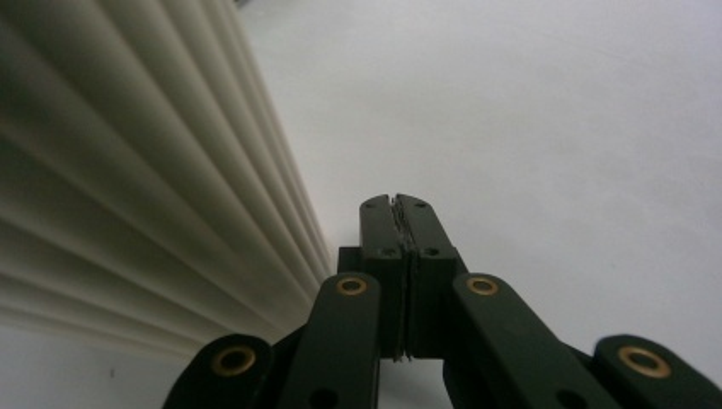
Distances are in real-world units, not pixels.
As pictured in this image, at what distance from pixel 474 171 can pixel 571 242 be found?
38 mm

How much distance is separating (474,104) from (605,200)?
0.189 ft

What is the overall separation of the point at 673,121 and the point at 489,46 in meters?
0.07

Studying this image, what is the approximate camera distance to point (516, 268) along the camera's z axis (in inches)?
4.44

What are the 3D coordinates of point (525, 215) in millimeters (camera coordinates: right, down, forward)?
(54, 4, 121)

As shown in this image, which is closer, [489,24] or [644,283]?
[644,283]

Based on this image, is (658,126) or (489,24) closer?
(658,126)

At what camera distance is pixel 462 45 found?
0.534ft

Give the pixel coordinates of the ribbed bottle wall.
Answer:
(128,196)

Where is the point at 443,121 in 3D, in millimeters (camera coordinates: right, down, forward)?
(32, -32, 143)

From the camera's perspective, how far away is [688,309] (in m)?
0.10

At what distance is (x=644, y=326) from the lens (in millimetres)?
102

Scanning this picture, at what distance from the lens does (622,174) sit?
0.409ft

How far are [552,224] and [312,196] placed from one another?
0.263 ft

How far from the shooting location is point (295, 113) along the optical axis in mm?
151

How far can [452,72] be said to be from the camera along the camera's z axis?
6.10 inches

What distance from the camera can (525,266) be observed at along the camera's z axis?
113 mm

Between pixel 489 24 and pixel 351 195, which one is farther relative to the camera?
pixel 489 24
